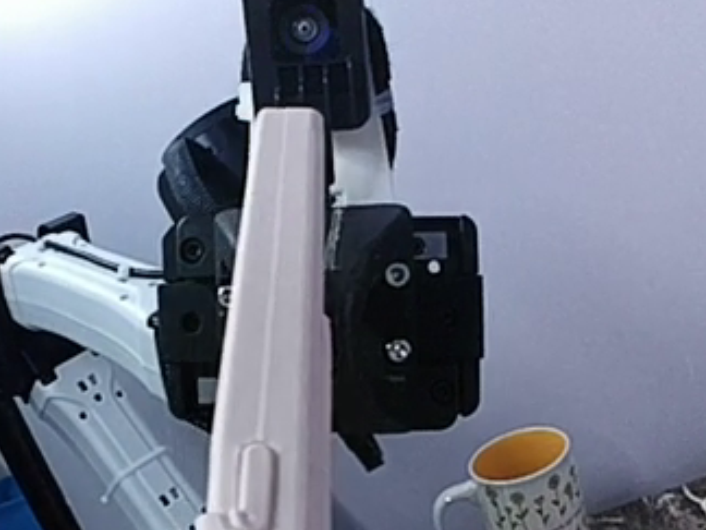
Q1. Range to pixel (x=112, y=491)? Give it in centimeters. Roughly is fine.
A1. 50 centimeters

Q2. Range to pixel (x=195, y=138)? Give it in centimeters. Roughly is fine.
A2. 31 centimeters

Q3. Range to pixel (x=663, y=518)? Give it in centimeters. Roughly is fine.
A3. 62 centimeters

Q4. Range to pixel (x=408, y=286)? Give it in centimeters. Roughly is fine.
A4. 24 centimeters

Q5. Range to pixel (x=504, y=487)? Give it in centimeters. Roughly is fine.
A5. 56 centimeters

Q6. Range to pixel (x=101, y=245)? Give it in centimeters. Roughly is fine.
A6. 69 centimeters

